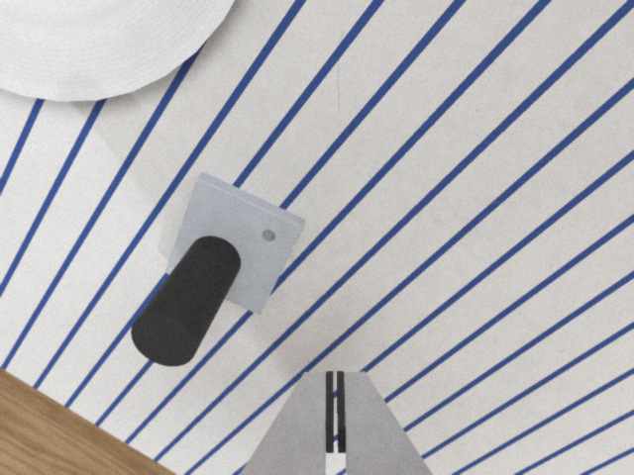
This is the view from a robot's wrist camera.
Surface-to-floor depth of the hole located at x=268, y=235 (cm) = 0.5
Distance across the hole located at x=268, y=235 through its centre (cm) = 0.7
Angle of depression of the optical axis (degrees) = 60
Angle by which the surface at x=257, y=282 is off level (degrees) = 0
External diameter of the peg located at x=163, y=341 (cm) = 2.8
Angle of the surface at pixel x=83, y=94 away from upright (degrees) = 85
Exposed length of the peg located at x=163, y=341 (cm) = 6.5
